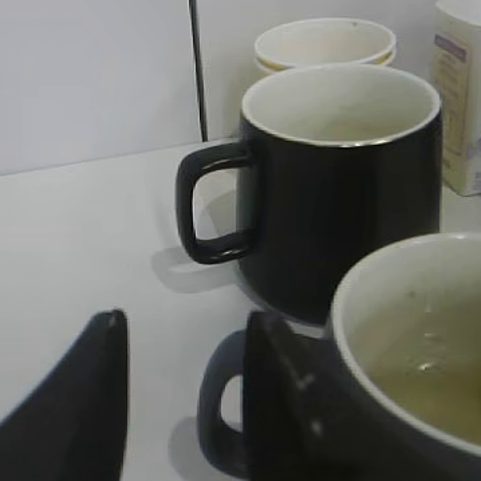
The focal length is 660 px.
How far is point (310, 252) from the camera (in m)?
0.263
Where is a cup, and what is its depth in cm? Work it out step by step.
Location: (326, 40)
Opposite edges: (255, 49), (395, 38)
Apparent span = sqrt((395 - 255)^2 + (49 - 38)^2) = 140 px
True span ≈ 7.0 cm
Depth = focal length * true span / apparent span = 660 * 7.0 / 140 = 33.0 cm
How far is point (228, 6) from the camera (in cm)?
40.1
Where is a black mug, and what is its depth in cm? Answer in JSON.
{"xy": [335, 157], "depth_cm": 24.3}
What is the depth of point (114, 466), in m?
0.104
